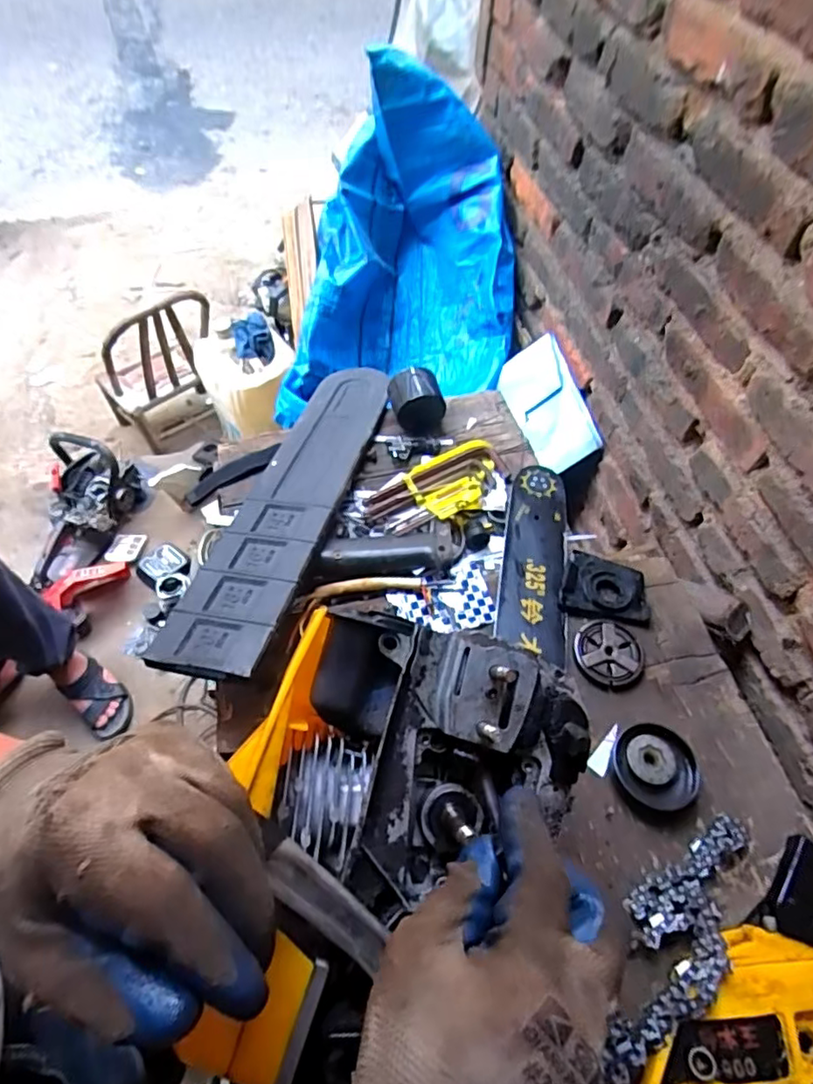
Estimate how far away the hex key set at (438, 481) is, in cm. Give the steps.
Edges: (362, 510), (498, 464)
Real size: about 16.4 cm
Size in the image = sqrt((498 - 362)^2 + (510 - 464)^2) = 144 px
Focal length: about 590 px
Depth = focal length * real size / size in the image = 590 * 16.4 / 144 = 67.2 cm
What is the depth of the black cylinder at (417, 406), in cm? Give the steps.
Edges: (417, 366), (417, 437)
Real size: about 8.6 cm
Size in the image = 437 - 366 = 71 px
Depth = focal length * real size / size in the image = 590 * 8.6 / 71 = 71.5 cm
